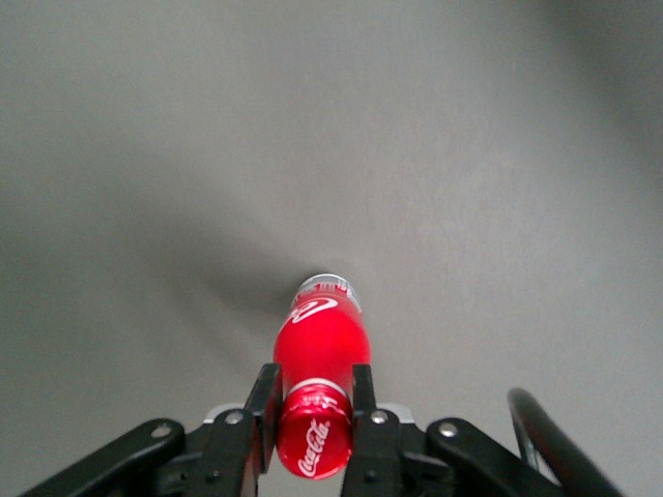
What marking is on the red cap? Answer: The red cap has the Coca-Cola logo in white script.
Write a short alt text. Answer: A black gripper with a red Coca-Cola bottle between its fingers against a plain grey surface.
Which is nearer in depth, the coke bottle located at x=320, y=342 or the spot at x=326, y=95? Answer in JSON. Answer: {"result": "coke bottle located at x=320, y=342"}
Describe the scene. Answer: A red Coca-Cola bottle is between the black fingers of a gripper, seen from the wrist camera. Behind it is a plain grey surface with a soft shadow to the left of the bottle. Nothing else is in view apart from parts of the gripper.
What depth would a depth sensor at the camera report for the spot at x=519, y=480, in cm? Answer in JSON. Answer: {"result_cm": 8.2}
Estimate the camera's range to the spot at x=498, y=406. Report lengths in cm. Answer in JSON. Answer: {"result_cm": 34.4}
